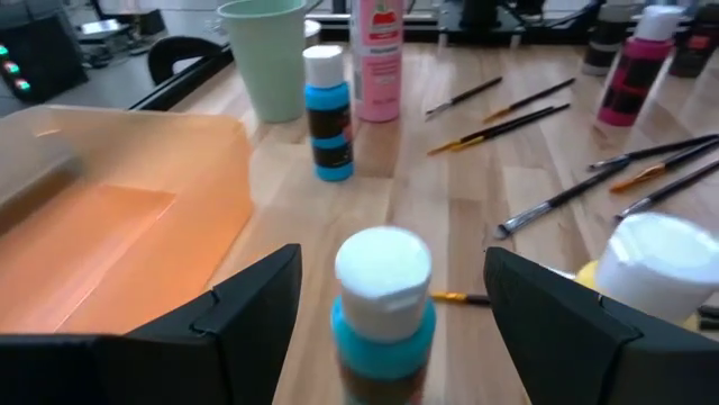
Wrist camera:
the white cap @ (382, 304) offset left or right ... Left: 5 mm
